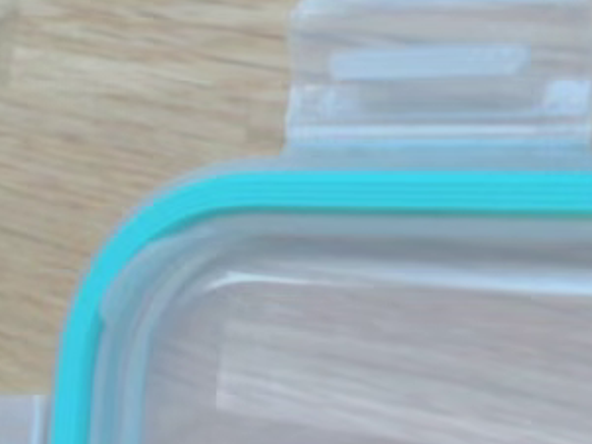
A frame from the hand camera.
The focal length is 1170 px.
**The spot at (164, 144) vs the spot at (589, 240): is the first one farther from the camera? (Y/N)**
Y

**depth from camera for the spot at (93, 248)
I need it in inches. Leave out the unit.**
8.3

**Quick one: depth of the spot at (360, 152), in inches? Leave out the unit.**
7.3

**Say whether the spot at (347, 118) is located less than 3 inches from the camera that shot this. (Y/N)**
N

